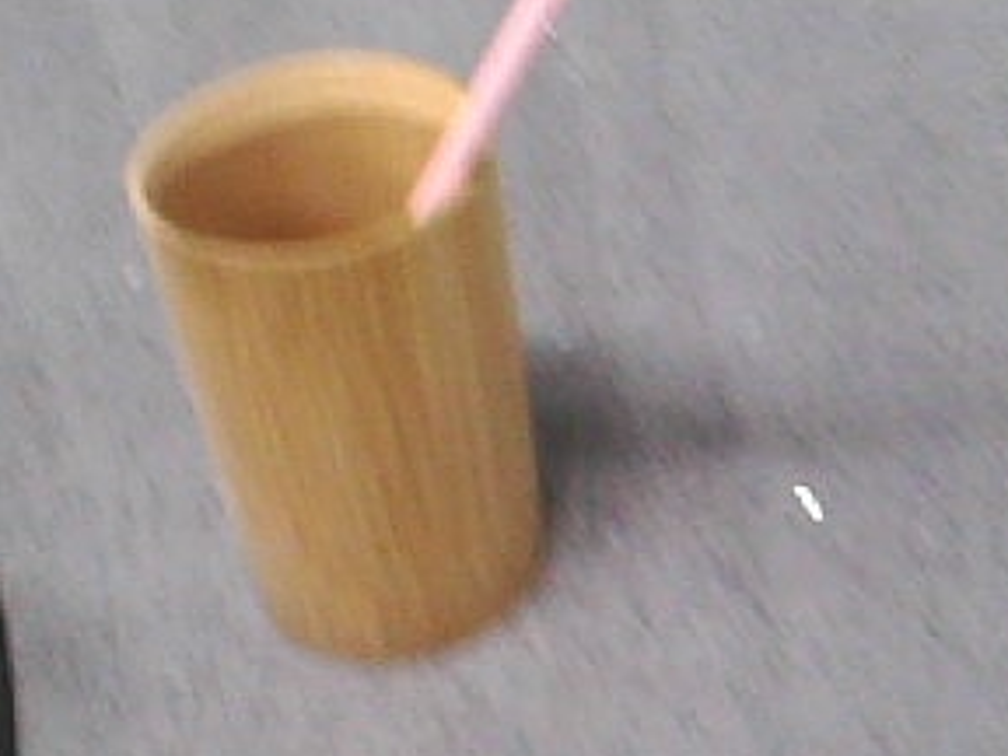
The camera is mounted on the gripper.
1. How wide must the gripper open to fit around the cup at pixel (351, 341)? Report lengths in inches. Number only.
3.0
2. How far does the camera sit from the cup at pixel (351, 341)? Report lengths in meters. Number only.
0.370
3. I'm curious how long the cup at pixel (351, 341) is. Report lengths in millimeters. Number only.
149
